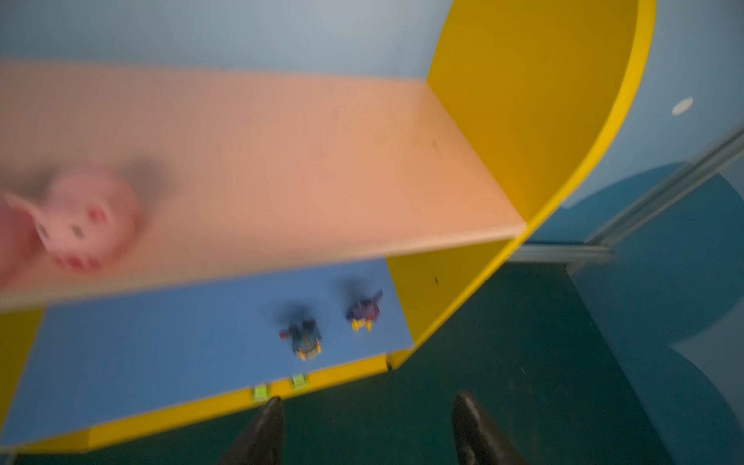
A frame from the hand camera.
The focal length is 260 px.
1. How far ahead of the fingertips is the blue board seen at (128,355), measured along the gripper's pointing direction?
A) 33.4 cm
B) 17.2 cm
B
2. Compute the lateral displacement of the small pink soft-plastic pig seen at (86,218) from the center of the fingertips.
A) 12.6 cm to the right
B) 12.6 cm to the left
B
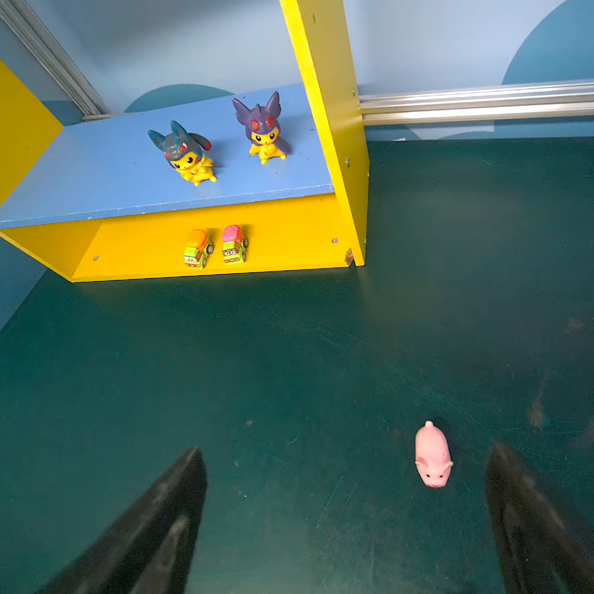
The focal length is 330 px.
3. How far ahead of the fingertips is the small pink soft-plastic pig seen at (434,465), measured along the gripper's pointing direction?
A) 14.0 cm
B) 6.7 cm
A
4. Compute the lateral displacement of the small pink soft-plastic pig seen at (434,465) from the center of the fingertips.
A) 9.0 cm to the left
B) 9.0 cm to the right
B
